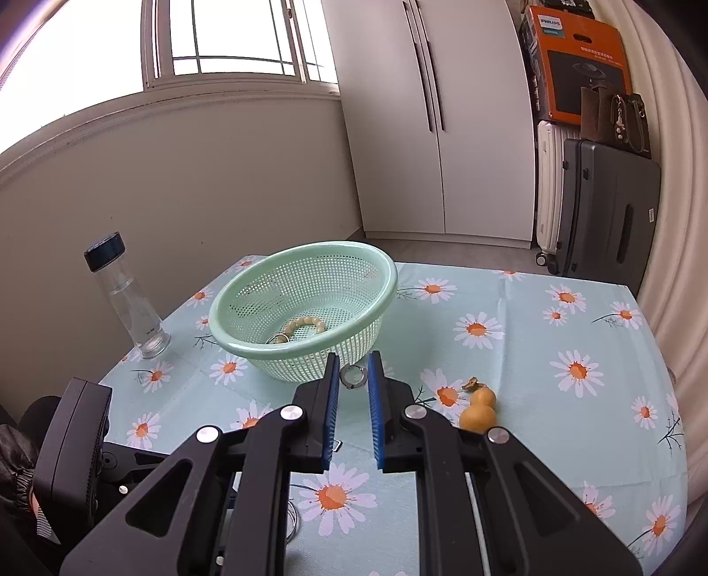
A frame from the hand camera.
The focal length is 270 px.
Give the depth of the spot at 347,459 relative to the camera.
194 mm
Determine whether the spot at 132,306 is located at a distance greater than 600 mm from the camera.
no
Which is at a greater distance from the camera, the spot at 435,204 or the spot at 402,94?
the spot at 435,204
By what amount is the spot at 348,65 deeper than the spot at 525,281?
737 mm
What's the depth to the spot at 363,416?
228 mm
